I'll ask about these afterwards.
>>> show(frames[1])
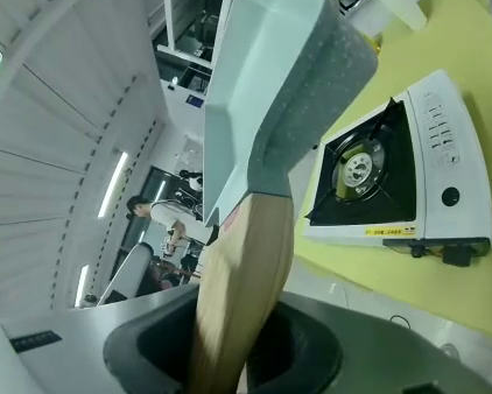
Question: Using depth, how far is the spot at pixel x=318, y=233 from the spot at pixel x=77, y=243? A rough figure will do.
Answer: Somewhere around 11 feet.

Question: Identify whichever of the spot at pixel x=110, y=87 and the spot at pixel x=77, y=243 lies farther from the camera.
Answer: That would be the spot at pixel x=77, y=243.

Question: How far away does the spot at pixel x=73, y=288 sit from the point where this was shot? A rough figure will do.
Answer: Around 7 feet.

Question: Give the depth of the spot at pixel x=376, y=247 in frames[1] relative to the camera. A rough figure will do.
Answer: Approximately 1 foot.

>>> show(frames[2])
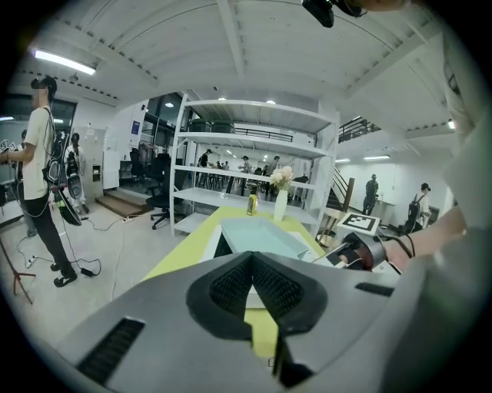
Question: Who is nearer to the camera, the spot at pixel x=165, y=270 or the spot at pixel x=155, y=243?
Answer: The spot at pixel x=165, y=270, by the look of it.

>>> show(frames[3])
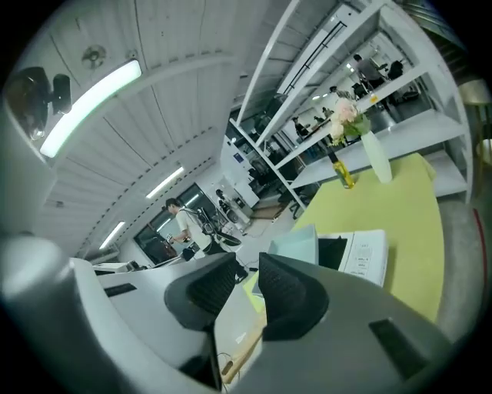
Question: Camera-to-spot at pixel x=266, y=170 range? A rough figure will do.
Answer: Depth: 17 feet.

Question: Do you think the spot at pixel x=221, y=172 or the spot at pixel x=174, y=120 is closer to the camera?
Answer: the spot at pixel x=174, y=120

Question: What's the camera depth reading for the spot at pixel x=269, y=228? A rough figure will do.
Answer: I'd estimate 8 feet.

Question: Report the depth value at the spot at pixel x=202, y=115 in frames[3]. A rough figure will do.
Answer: The spot at pixel x=202, y=115 in frames[3] sits about 7 feet away.

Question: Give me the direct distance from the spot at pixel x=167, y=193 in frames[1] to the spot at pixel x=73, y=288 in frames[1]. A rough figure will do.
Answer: They're about 10 feet apart.

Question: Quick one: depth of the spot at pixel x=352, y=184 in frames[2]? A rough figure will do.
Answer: Roughly 11 feet from the viewpoint.

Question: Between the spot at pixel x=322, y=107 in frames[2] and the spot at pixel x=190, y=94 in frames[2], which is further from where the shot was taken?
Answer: The spot at pixel x=190, y=94 in frames[2] is more distant.

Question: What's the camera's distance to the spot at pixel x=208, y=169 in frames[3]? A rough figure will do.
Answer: That's 15 feet.

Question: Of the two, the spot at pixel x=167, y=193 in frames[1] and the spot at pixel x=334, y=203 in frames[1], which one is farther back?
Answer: Probably the spot at pixel x=167, y=193 in frames[1].

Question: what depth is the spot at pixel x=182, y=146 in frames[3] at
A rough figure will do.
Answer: That's 8 feet.

